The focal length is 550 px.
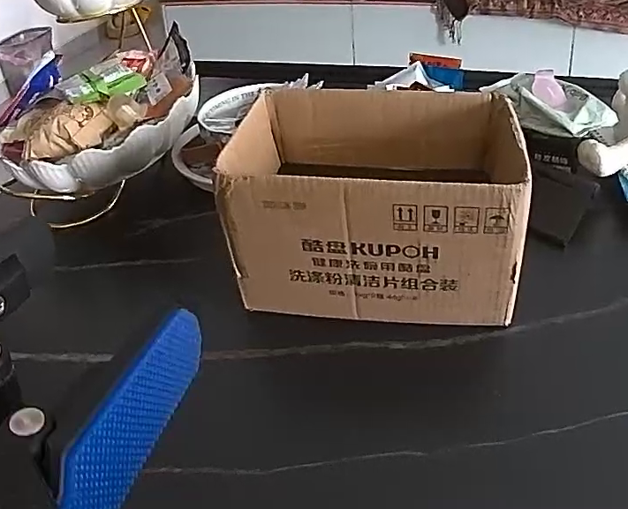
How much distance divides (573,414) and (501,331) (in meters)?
0.102

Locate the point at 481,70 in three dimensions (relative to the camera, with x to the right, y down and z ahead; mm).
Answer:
(480, -530, 1447)

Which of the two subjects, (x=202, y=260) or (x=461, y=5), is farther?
(x=461, y=5)

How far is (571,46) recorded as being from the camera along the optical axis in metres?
1.316

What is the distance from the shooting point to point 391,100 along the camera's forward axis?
1.563 ft

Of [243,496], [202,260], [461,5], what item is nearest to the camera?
[243,496]

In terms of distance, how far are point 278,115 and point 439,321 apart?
0.244 metres

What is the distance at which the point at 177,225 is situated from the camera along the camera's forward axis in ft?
2.019

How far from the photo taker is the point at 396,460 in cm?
36.8

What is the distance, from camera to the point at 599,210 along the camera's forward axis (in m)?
0.546

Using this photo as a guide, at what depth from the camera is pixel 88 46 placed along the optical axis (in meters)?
2.672

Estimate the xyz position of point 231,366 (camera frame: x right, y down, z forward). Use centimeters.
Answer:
(-7.2, 9.6, 45.4)

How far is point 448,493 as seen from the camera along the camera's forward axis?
0.341m

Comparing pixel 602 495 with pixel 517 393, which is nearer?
pixel 602 495

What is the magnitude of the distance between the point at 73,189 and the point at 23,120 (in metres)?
0.132

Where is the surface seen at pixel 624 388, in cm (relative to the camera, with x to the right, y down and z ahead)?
(23.5, 11.8, 37.2)

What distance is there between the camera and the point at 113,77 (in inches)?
23.45

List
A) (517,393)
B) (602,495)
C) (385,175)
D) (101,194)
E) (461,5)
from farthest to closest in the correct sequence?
(461,5) > (101,194) > (385,175) > (517,393) > (602,495)

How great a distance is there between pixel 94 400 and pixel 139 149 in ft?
1.674

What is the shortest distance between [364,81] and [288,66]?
250mm

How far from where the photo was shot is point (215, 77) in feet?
5.718

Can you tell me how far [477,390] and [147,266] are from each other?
0.351 meters

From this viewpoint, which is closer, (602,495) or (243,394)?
(602,495)
